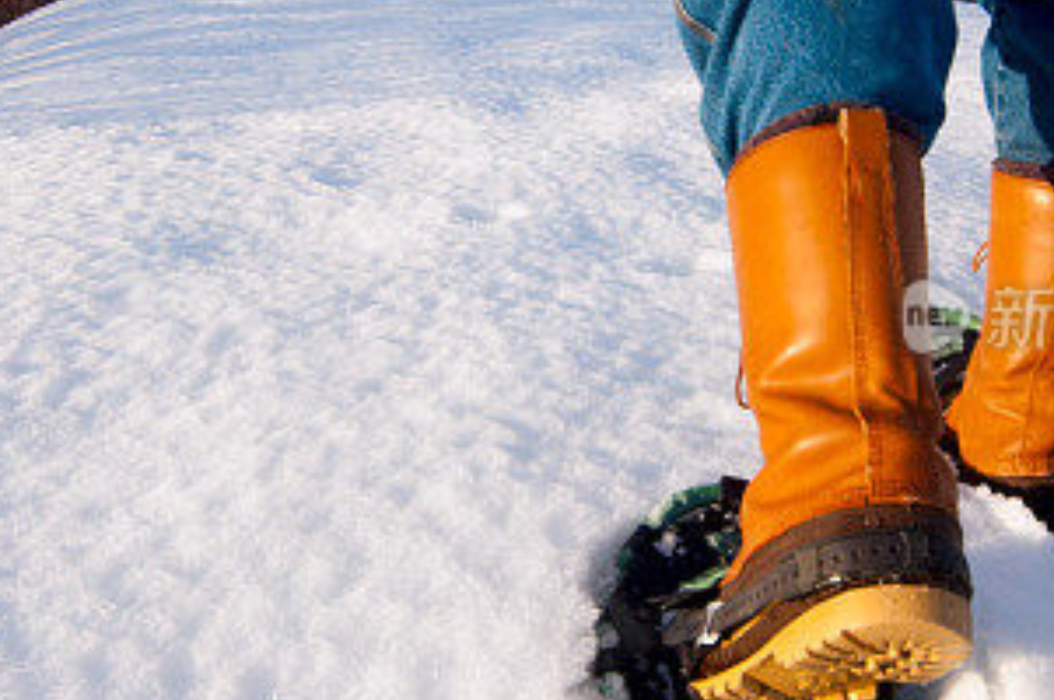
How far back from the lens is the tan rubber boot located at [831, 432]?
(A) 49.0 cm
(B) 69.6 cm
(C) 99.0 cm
B
